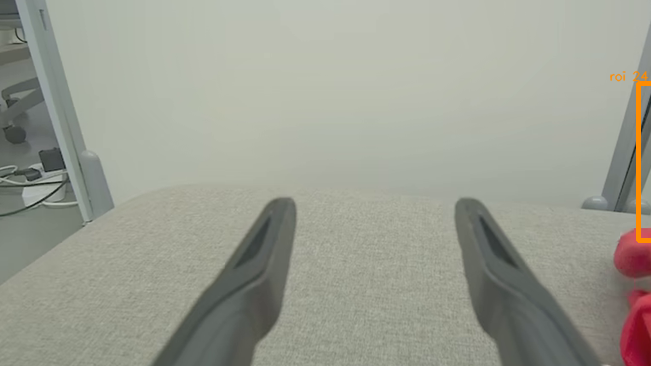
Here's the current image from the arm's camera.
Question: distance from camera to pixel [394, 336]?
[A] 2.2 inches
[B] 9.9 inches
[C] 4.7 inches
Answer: [B] 9.9 inches

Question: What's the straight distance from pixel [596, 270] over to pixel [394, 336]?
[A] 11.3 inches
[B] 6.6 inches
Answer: [B] 6.6 inches

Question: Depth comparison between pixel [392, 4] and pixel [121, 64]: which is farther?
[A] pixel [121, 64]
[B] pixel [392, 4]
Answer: [A] pixel [121, 64]

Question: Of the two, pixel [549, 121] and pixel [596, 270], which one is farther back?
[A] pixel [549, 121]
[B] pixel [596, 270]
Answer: [A] pixel [549, 121]

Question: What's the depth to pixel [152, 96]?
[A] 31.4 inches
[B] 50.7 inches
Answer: [A] 31.4 inches

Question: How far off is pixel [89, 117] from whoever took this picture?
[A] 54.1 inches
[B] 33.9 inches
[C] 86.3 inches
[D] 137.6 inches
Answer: [B] 33.9 inches

